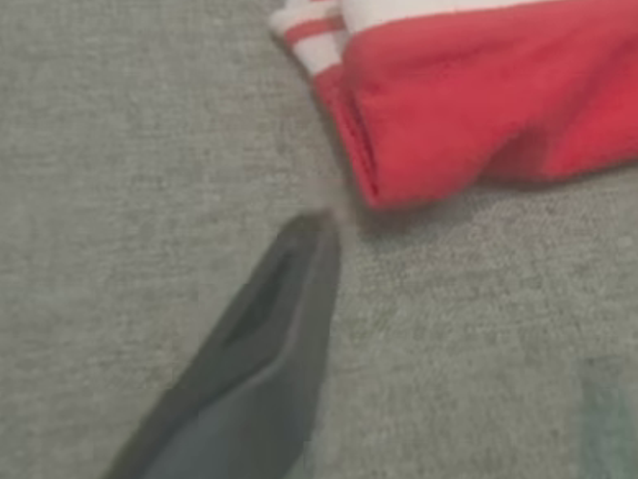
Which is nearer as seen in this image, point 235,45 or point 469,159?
point 469,159

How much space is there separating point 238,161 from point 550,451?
6.7 cm

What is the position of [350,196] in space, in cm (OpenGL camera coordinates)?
(0.5, 0.7, -13.7)

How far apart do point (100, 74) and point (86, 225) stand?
2.9 cm

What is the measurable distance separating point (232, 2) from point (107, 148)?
3.8 cm

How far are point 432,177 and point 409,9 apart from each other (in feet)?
0.092

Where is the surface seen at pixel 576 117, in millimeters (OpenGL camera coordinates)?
(43, 20, -133)

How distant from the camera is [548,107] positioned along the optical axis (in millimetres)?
127

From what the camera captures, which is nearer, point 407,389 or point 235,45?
point 407,389

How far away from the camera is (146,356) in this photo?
12.4 cm

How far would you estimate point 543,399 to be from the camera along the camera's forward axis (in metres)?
0.123

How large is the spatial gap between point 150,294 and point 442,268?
0.043 m

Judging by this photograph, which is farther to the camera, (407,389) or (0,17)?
(0,17)

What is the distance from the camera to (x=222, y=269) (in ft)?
0.429

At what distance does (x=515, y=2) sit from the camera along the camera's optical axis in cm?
12.9

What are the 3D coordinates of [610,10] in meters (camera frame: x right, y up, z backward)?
(0.049, 0.039, -0.131)

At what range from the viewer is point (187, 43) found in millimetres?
151

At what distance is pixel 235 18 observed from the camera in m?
0.155

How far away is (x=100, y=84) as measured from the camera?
0.146 m

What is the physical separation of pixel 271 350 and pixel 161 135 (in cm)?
6.6

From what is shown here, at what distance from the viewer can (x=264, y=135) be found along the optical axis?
0.142m
